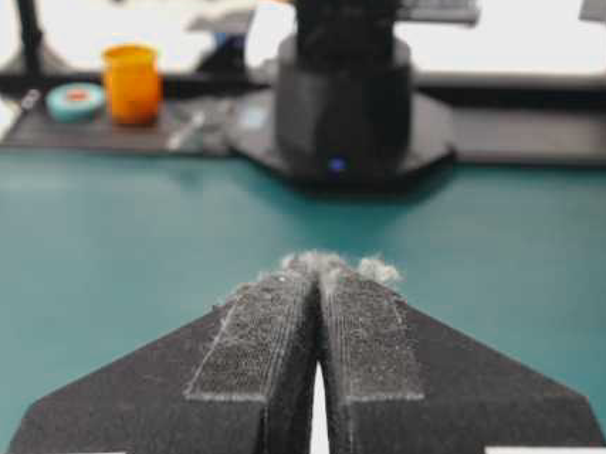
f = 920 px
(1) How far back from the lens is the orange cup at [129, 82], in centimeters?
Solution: About 85.8 centimeters
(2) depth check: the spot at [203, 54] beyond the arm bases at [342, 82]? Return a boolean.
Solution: True
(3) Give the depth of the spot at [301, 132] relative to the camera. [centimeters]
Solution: About 75.6 centimeters
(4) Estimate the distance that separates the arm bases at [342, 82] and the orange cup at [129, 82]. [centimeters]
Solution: About 23.8 centimeters
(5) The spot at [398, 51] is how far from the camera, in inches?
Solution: About 29.2 inches
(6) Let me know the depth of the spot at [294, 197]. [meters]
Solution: About 0.773 meters
